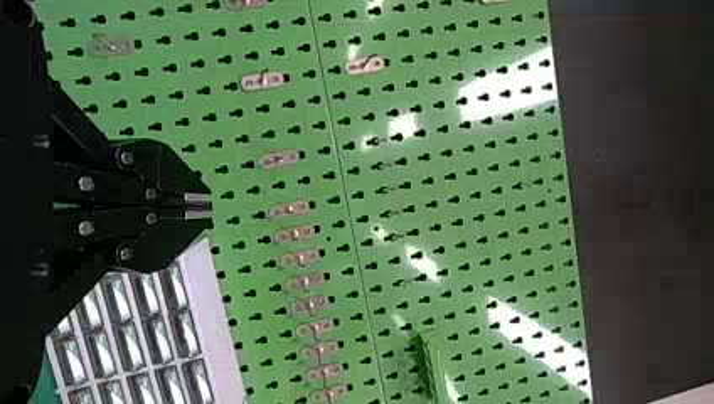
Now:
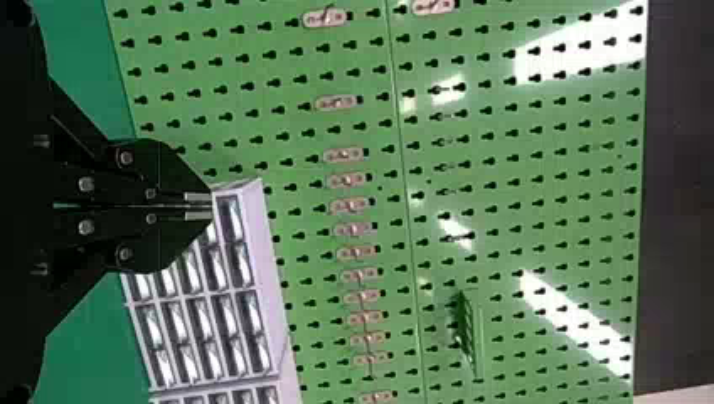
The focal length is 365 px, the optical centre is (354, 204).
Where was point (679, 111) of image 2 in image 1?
[595, 146]
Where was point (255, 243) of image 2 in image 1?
[202, 307]
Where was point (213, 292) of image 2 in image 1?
[155, 365]
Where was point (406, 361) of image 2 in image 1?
out of view
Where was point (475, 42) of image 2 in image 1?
[407, 96]
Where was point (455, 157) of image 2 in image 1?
[399, 203]
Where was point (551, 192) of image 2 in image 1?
[493, 229]
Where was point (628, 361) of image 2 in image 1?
[586, 385]
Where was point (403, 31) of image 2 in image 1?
[339, 89]
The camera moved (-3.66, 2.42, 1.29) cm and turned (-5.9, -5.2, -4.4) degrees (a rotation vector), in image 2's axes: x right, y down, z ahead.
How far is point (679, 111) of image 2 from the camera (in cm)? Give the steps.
Match in image 1: (595, 146)
Lens distortion: small
With the camera's turn undone = (595, 146) rotated by (5.9, 5.2, 4.4) degrees = (657, 123)
Shift in x = 657 - 679 = -22 px
Pixels from centre = 657 - 354 = 303 px
Depth = (focal length * move right - pixels from centre * move ahead) / shift = (365 * (-3.66) - 303 * 1.29) / (-22) = (-1335.9 - 390.87) / (-22) = -1726.77 / (-22) = 78.5 cm
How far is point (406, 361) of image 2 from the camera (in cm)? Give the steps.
Match in image 1: out of view, so can't triangulate
Depth by eye ≈ 79.9 cm
